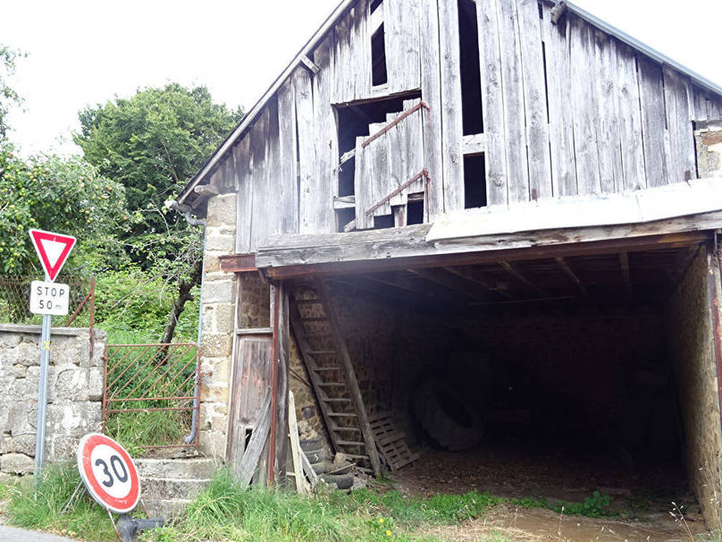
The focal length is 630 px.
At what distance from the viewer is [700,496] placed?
7690 millimetres

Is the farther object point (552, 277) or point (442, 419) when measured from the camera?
point (442, 419)

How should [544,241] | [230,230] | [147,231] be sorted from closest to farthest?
[544,241], [230,230], [147,231]

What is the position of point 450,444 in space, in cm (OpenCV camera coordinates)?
(167, 325, 1205)

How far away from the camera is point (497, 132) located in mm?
6760

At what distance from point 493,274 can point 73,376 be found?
5641mm

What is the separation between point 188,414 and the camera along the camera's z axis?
834cm

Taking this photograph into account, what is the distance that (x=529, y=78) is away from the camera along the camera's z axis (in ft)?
21.9

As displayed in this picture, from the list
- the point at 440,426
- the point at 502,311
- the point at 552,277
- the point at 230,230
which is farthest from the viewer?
the point at 502,311

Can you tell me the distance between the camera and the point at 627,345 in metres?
14.4

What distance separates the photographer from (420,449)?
11761 mm

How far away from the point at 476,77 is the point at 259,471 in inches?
249

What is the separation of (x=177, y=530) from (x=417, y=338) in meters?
7.95

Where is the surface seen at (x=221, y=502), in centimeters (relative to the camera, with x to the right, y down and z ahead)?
(-137, 225, 621)

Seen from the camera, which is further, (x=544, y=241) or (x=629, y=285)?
(x=629, y=285)

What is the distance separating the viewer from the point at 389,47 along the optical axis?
292 inches

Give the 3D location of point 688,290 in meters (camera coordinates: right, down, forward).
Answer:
(4.01, 0.23, 7.92)

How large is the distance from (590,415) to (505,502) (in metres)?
6.84

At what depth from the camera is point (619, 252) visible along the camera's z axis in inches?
238

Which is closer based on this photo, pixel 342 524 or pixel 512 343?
pixel 342 524

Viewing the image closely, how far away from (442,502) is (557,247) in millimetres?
3831

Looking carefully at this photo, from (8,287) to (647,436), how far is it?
1134 centimetres

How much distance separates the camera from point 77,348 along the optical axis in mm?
6865
